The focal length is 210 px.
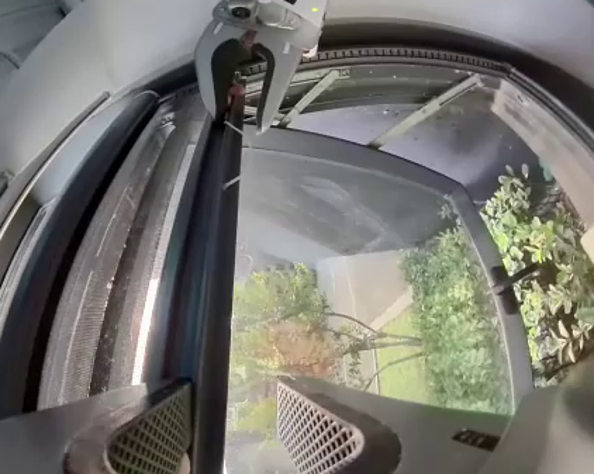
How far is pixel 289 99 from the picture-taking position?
41.5 centimetres

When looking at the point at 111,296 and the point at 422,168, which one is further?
the point at 422,168

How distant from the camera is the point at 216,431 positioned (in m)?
0.08

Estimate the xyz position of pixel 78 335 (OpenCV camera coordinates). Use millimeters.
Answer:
(-174, 75, 102)

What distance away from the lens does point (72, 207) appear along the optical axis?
5.61 inches

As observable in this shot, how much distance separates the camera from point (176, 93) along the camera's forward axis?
0.34 metres

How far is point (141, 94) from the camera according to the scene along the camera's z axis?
311 millimetres

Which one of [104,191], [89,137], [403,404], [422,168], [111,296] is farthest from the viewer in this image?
[422,168]

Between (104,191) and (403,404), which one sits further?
(104,191)

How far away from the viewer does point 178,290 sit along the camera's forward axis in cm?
10.9

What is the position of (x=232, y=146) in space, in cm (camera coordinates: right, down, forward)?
(-5.6, -8.6, 19.0)

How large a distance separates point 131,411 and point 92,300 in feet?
0.48

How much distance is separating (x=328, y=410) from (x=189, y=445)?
7.7 cm

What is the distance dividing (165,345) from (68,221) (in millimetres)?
173

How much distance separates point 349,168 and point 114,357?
0.56 m

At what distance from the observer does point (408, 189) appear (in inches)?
22.90

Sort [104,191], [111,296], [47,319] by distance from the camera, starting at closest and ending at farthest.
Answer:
1. [47,319]
2. [111,296]
3. [104,191]

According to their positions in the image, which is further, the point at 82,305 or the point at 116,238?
the point at 116,238

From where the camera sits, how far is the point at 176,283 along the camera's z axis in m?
0.11

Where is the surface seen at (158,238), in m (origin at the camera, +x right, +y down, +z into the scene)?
(-0.181, -0.003, 0.245)

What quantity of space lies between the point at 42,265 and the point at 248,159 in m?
0.43

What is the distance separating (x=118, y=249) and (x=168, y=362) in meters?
0.15

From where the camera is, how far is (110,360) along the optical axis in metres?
0.12
